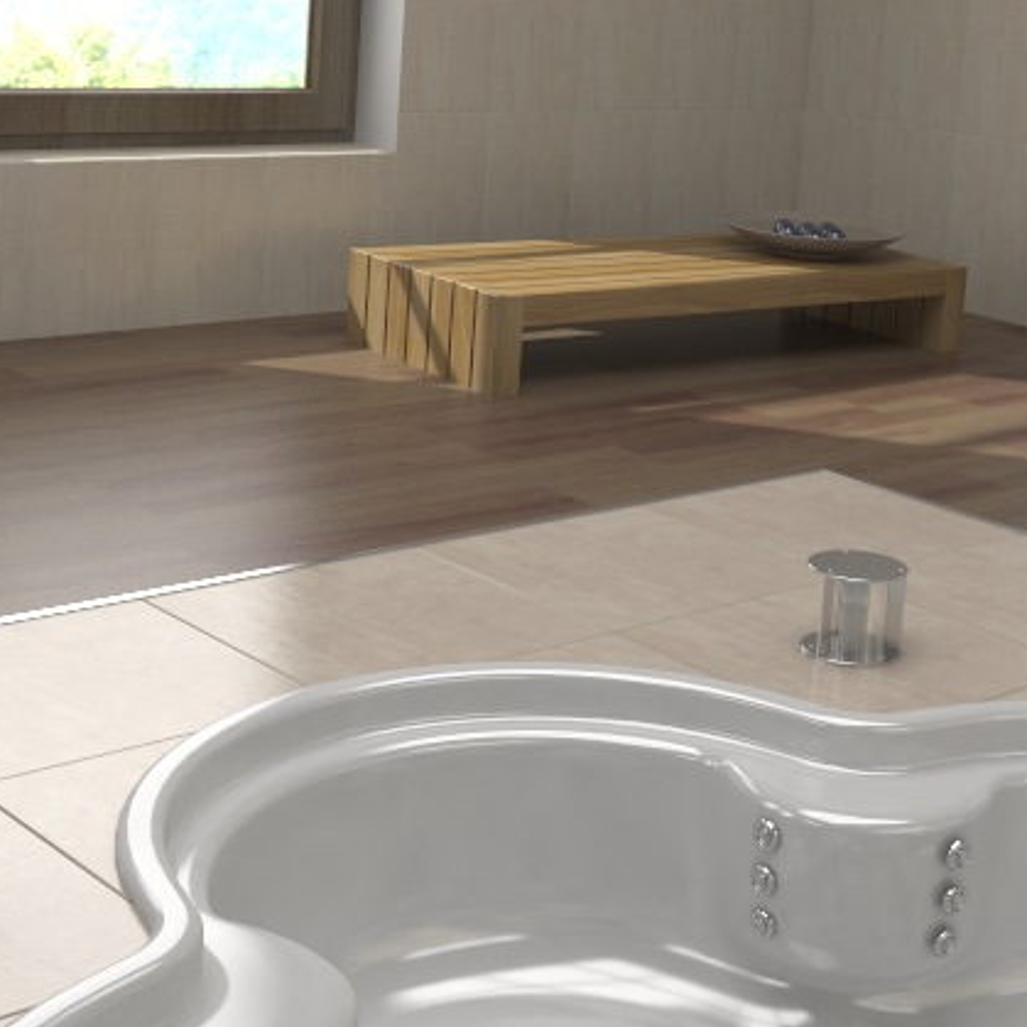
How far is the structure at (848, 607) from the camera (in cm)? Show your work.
Edge pixels: (854, 550), (854, 664)
Physical size ≈ 17.0 cm
Size in pixels = 664 − 550 = 114 px
Focal length ≈ 2170 px
Depth = focal length × physical size / size in pixels = 2170 × 17.0 / 114 = 323.6 cm
